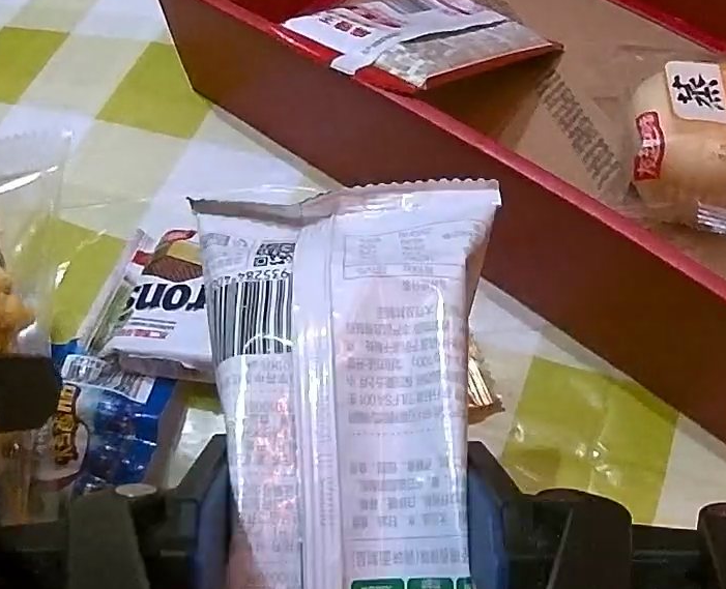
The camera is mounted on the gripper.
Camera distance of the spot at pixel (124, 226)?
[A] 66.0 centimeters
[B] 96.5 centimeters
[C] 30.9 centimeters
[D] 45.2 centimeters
[C] 30.9 centimeters

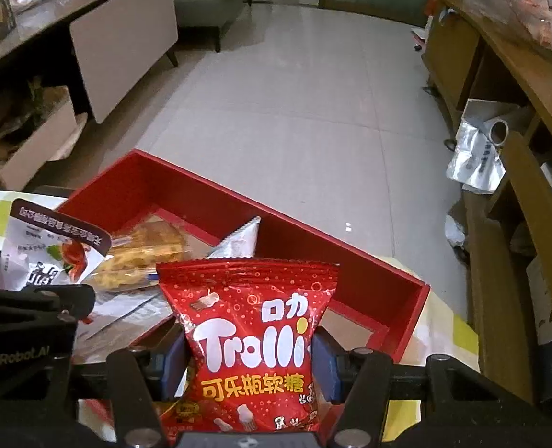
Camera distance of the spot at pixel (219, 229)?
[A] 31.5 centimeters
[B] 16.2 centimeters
[A] 31.5 centimeters

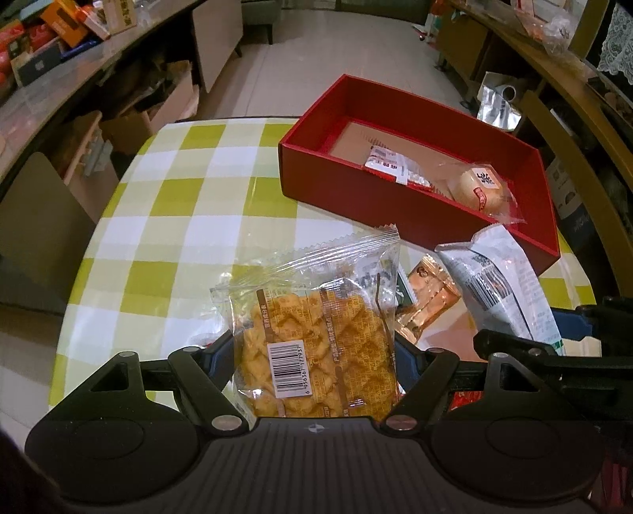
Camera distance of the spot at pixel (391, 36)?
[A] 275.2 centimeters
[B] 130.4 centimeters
[B] 130.4 centimeters

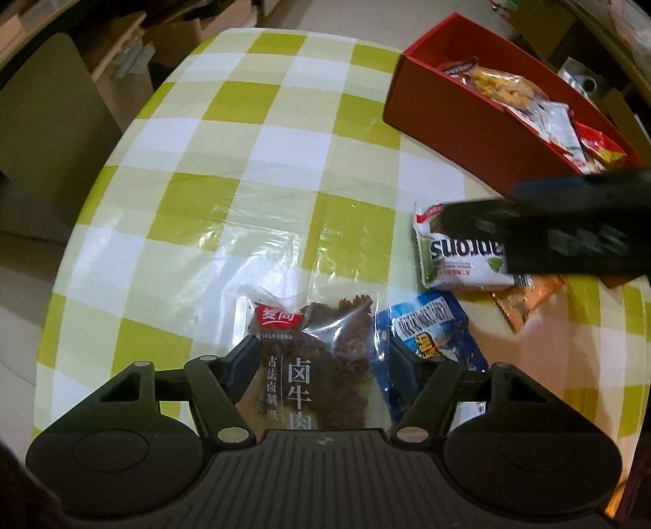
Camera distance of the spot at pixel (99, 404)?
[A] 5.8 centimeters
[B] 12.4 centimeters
[A] 5.8 centimeters

